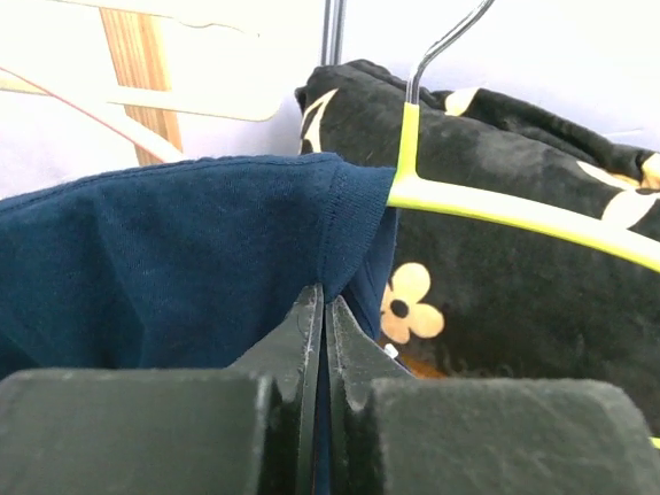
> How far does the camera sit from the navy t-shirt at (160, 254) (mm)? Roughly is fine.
It's 141 mm away.
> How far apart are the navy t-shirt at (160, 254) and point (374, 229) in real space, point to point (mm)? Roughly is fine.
68 mm or so.
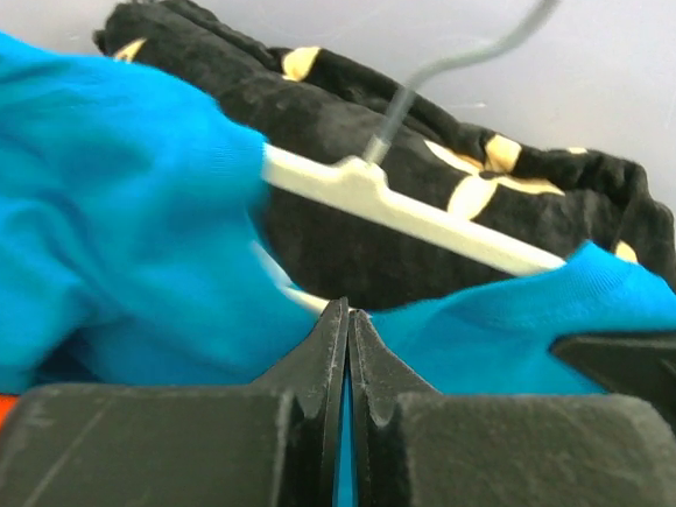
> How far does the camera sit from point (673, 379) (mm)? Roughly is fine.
It's 162 mm away.
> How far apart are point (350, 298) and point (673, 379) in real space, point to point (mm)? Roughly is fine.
277 mm or so.
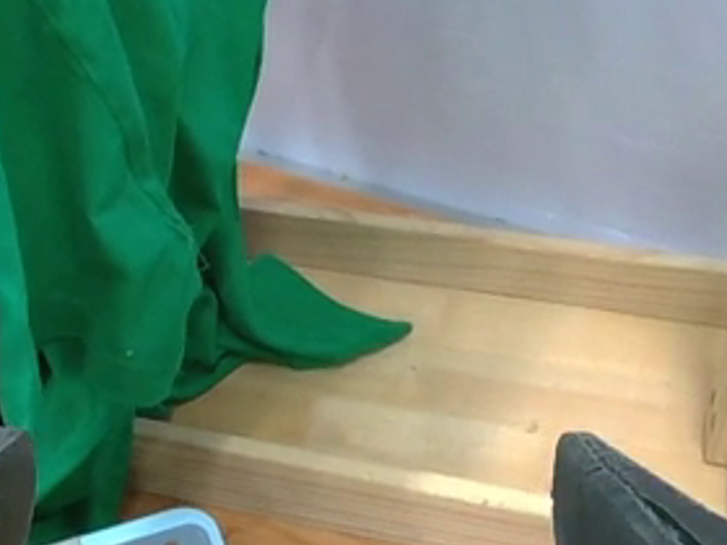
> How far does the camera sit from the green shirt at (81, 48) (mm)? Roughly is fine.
It's 353 mm away.
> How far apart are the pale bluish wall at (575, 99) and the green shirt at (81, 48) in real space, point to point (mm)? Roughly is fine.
460 mm or so.
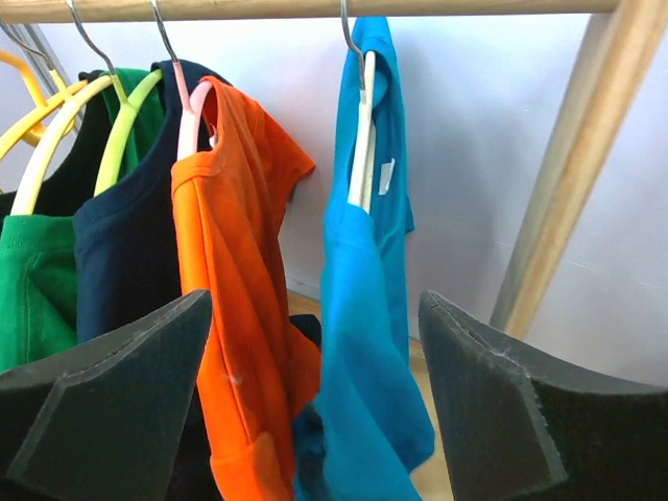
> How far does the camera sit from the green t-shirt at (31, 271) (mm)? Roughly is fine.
It's 224 mm away.
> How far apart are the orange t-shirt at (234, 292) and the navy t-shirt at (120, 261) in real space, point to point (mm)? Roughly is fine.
66 mm or so.
